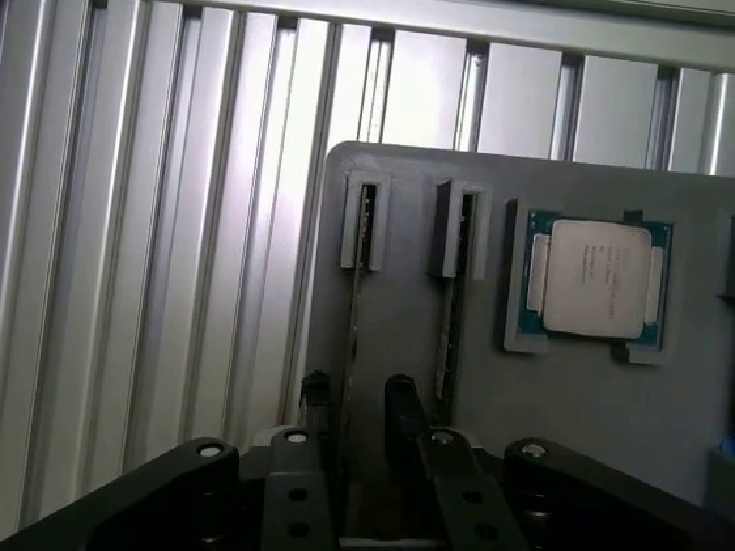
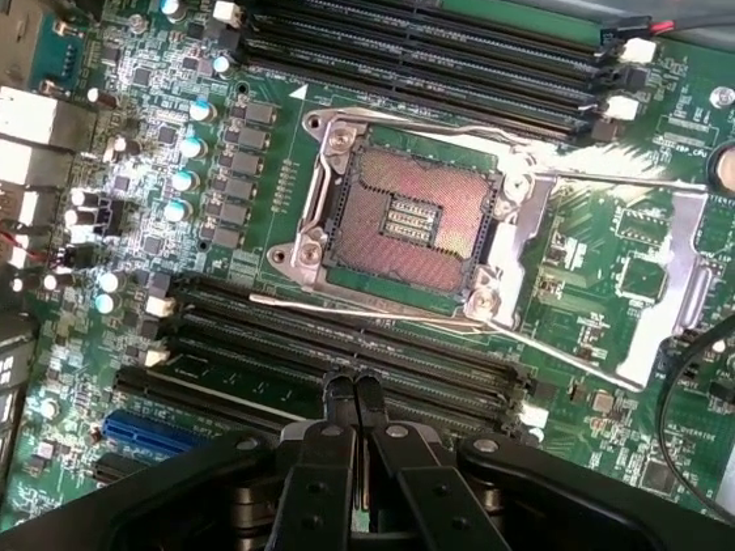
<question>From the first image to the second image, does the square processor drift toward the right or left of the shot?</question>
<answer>left</answer>
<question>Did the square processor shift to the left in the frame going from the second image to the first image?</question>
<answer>no</answer>
